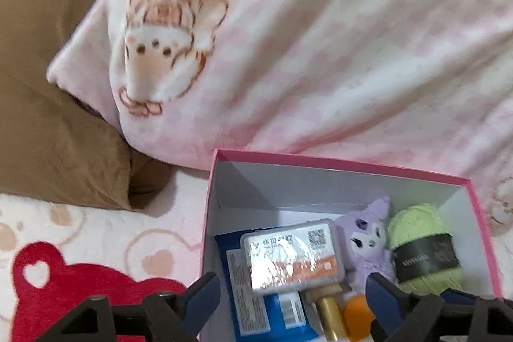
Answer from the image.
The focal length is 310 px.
Suppose the image is mirrored top-to-bottom; is the gold tube then positioned higher in it than the purple plush toy?
=> Yes
If the photo is trimmed a little at a time from the top, which of the gold tube or the green yarn ball gets cut off first?
=> The green yarn ball
Which side of the green yarn ball, left or right from the camera's view, is farther from the gold tube for a hand to reach in?
=> Right
In this frame rotated by 180 degrees, is the purple plush toy to the left or right of the blue packet at (262,318)?
=> Left
Compared with the green yarn ball, does the blue packet at (262,318) have more room between it and the photo's top edge?
=> Yes
